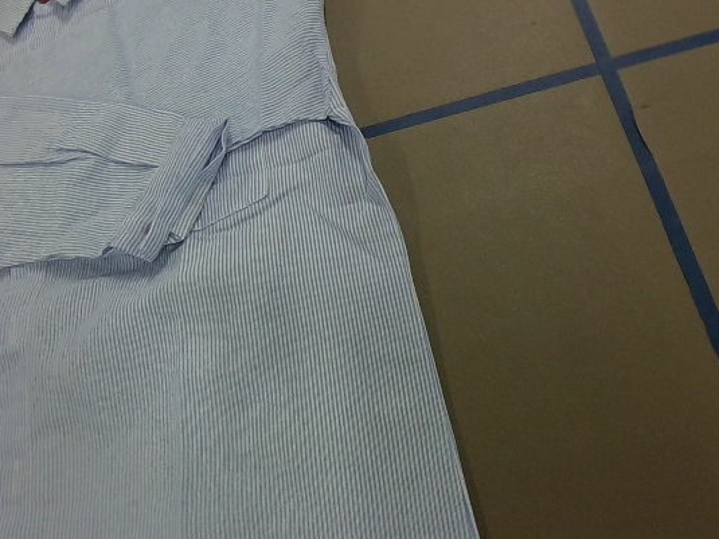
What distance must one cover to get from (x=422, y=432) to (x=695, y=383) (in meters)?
0.143

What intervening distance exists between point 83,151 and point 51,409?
0.194 metres

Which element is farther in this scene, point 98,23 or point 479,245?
point 98,23

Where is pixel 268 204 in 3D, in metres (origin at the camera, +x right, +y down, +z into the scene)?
(-0.062, -0.044, 0.420)

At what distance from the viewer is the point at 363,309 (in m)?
0.374

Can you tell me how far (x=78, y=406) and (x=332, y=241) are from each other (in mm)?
190

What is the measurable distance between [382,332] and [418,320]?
0.076 feet

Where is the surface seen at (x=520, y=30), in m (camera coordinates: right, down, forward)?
(0.111, -0.165, 0.430)

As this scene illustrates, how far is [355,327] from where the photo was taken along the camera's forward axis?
37.1cm

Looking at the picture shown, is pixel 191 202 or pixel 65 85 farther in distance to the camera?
pixel 65 85

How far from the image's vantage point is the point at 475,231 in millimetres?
379

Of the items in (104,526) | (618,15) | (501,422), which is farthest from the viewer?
(618,15)

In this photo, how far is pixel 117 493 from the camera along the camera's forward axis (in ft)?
1.188

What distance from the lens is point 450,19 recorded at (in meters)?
0.448

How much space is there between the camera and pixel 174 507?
0.350 m

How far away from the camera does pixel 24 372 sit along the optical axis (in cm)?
40.5

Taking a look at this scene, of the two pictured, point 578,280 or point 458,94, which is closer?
point 578,280

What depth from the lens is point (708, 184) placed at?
0.357 m

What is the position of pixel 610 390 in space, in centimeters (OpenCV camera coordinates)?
(13.2, 6.4, 32.7)

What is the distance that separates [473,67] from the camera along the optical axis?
0.427 meters

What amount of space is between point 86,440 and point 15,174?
0.230 m

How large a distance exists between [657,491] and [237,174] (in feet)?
1.051

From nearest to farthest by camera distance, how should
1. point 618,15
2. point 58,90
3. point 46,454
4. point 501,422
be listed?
point 501,422 < point 46,454 < point 618,15 < point 58,90
